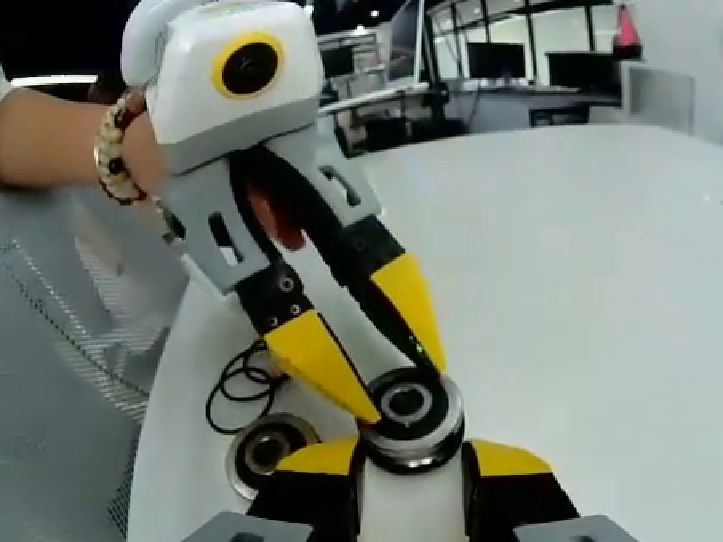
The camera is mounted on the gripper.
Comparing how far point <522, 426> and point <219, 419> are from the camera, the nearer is point <522, 426>.
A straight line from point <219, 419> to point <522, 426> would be one hundred forty-seven millimetres long.
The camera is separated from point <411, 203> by three hundred forty-seven millimetres.
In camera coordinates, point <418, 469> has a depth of one hundred nine millimetres.
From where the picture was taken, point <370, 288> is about one hundred thirty millimetres away.
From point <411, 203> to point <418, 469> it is two hundred eighty millimetres.
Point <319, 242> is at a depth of one hundred fifty millimetres.
